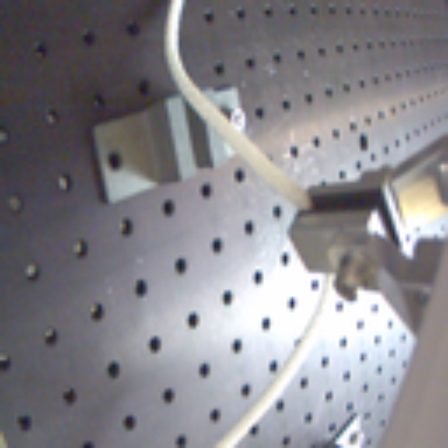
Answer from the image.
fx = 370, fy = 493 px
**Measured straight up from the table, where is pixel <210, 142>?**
1.1 inches

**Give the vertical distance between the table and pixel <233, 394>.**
0.0 inches

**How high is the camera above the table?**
6.8 inches

